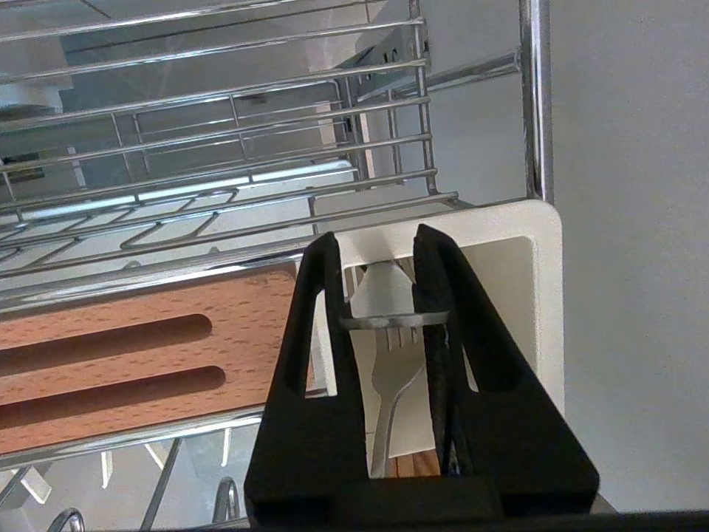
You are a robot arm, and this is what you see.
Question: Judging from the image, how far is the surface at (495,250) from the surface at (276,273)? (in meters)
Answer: Approximately 0.076 m.

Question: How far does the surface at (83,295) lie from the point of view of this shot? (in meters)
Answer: Approximately 0.141 m.

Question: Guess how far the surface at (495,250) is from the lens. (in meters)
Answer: Approximately 0.167 m.

